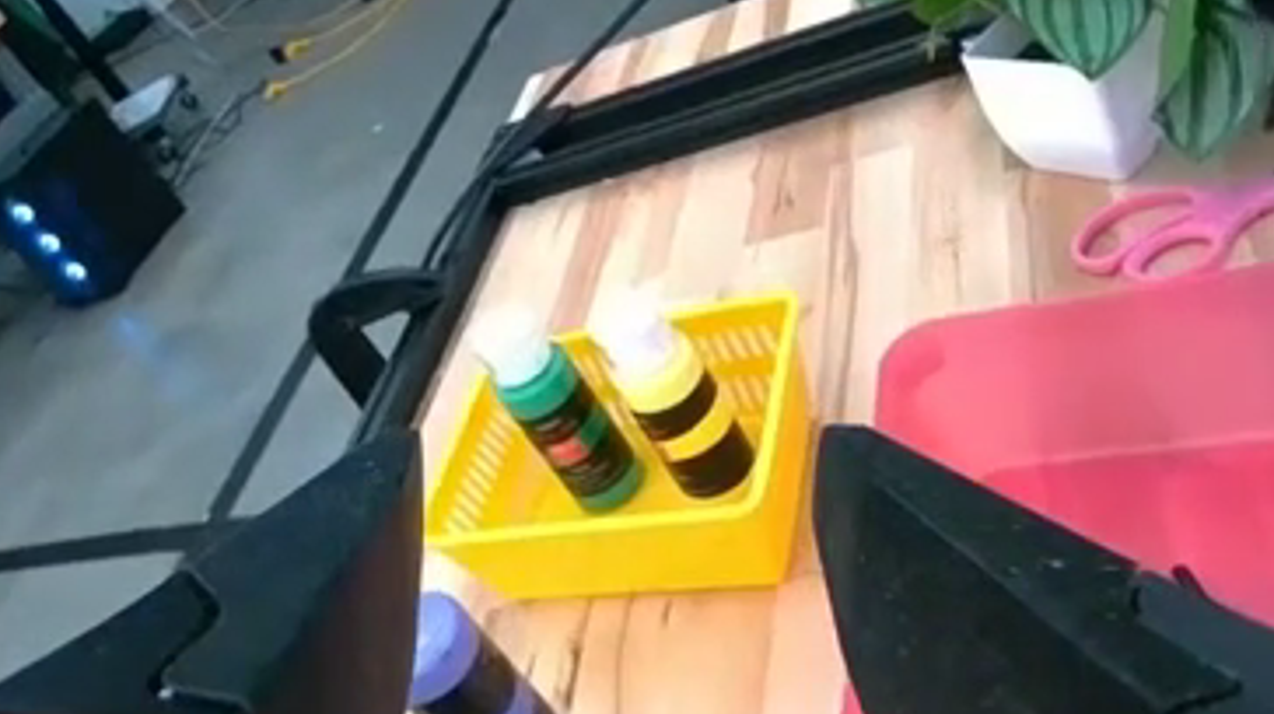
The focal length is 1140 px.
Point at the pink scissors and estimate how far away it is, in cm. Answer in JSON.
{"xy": [1167, 222], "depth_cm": 45.0}
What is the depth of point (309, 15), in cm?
499.7
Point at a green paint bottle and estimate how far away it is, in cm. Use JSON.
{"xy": [551, 404], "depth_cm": 46.1}
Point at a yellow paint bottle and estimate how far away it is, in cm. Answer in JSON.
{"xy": [670, 386], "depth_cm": 42.3}
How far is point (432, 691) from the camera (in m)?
0.341
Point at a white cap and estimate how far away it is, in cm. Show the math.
Pixel: (631, 327)
Opposite edges: (613, 299), (657, 370)
Size in pixels = √((657 − 613)² + (370 − 299)²) = 84 px
Actual size ≈ 3.1 cm
Distance from the camera = focal length × actual size ÷ size in pixels = 1140 × 3.1 ÷ 84 = 42.1 cm
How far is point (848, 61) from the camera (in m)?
0.644
